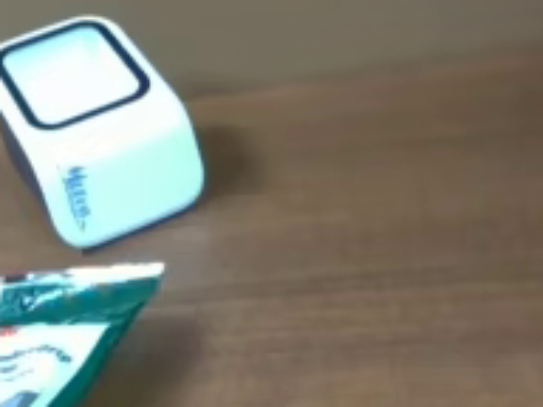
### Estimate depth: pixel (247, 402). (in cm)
37.1cm

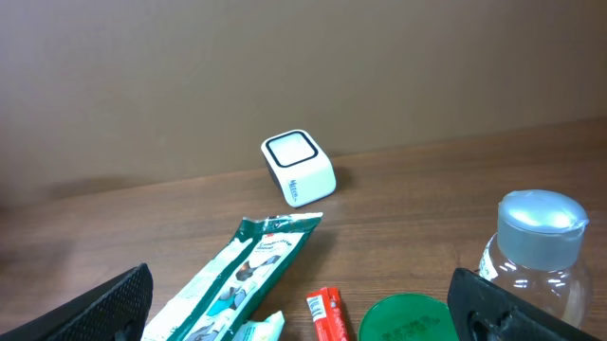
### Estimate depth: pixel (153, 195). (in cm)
67.4cm

